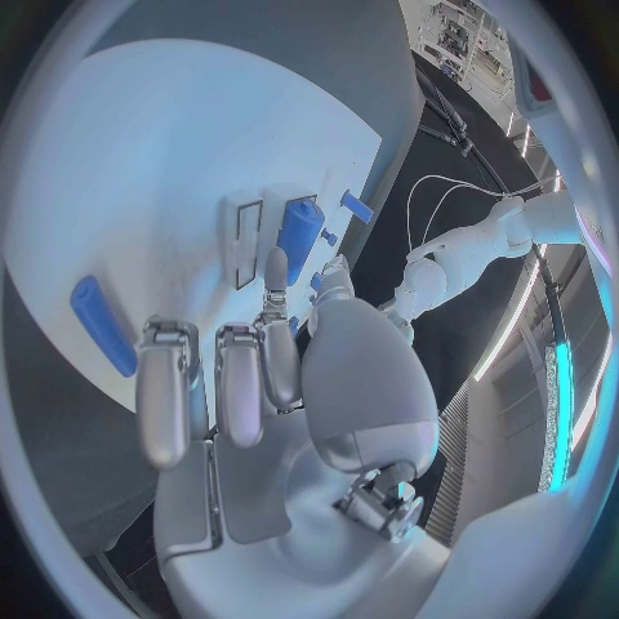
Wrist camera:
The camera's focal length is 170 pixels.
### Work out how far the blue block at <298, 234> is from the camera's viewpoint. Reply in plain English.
The camera sees the blue block at <298, 234> at a depth of 11.8 cm.

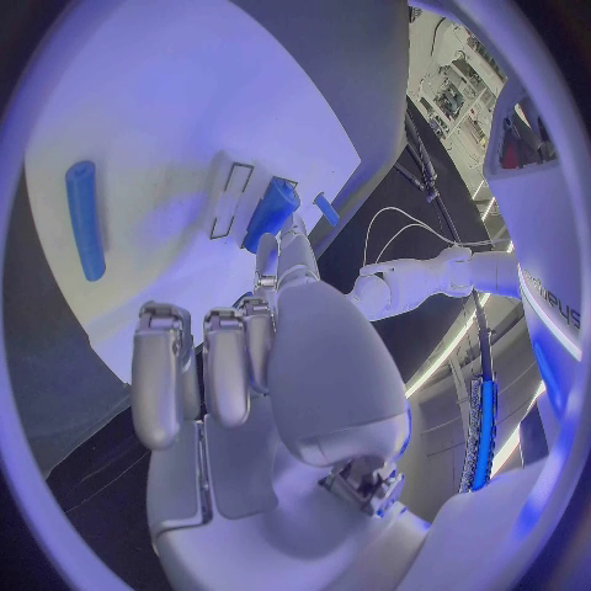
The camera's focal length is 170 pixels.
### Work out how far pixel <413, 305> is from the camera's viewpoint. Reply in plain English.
The camera sees pixel <413, 305> at a depth of 33.7 cm.

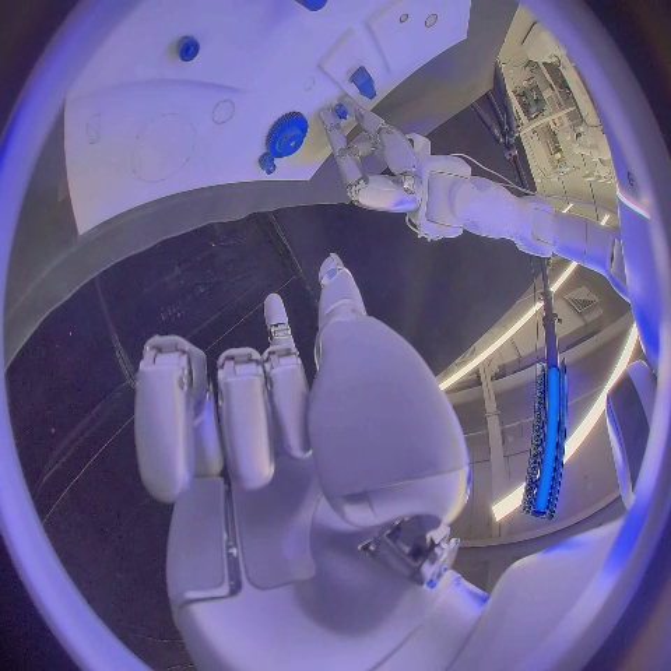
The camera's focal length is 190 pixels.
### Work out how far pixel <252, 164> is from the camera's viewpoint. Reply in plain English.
The camera sees pixel <252, 164> at a depth of 21.0 cm.

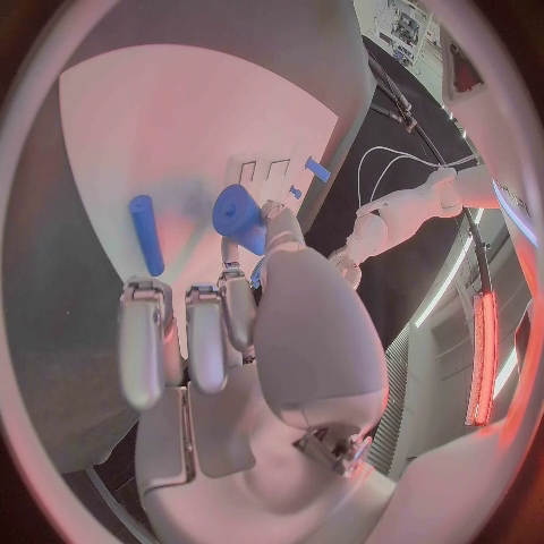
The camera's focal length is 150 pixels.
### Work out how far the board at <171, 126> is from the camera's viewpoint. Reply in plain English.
The camera sees the board at <171, 126> at a depth of 6.2 cm.

